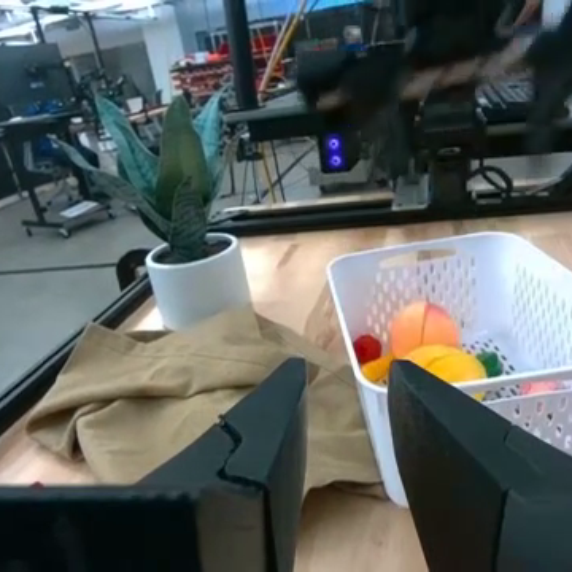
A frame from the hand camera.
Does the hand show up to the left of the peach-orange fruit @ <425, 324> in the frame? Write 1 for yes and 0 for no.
1
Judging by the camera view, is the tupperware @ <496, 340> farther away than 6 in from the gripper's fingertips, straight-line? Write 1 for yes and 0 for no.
1
